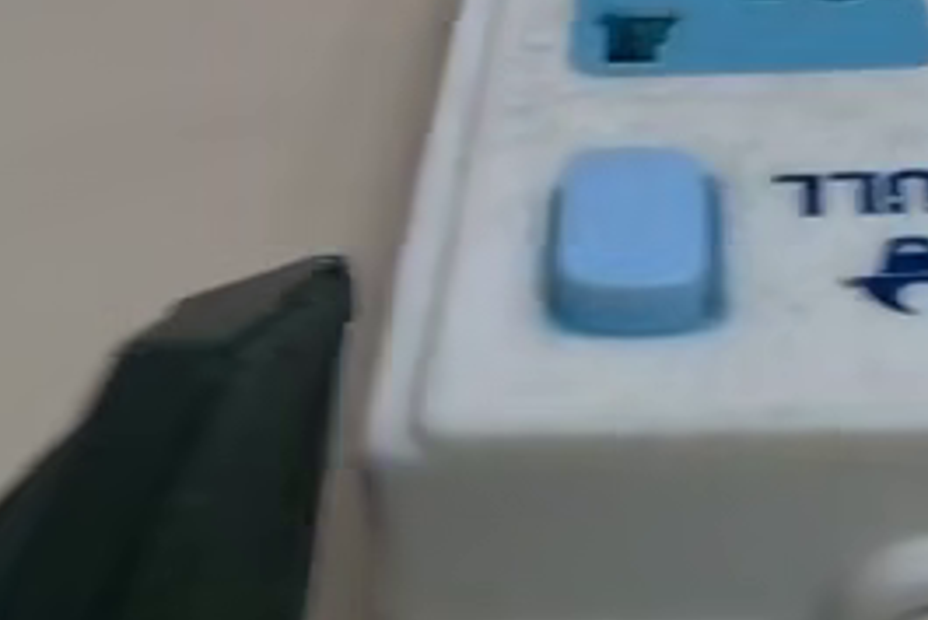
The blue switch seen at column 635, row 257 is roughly 1cm across.
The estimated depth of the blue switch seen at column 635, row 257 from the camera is 10cm.
